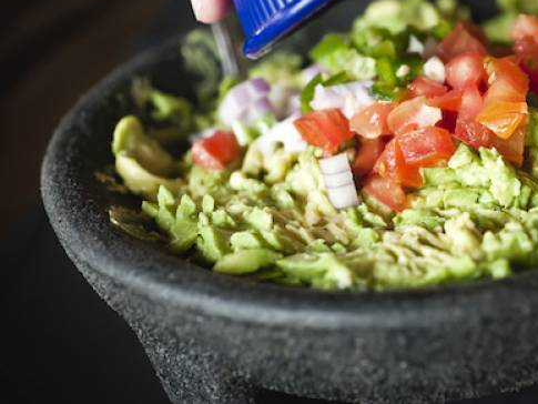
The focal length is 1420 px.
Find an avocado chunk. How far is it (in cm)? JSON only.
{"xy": [141, 159], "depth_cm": 45.1}
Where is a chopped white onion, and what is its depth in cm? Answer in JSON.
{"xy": [343, 97], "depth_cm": 43.1}
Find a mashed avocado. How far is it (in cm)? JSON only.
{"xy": [453, 193], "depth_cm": 39.7}
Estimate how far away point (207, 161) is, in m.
0.436
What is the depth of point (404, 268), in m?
0.371
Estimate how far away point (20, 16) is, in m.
0.728
